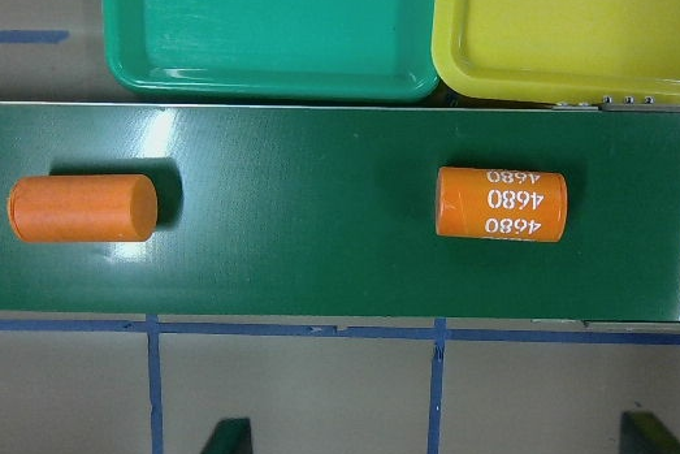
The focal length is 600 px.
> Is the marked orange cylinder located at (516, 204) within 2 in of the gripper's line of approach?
nope
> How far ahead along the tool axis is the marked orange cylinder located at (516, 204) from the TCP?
That'd be 23.6 cm.
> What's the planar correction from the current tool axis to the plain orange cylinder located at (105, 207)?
Move the gripper 19.5 cm to the left and 3.4 cm up.
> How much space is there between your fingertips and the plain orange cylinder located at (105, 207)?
That's about 30.8 cm.
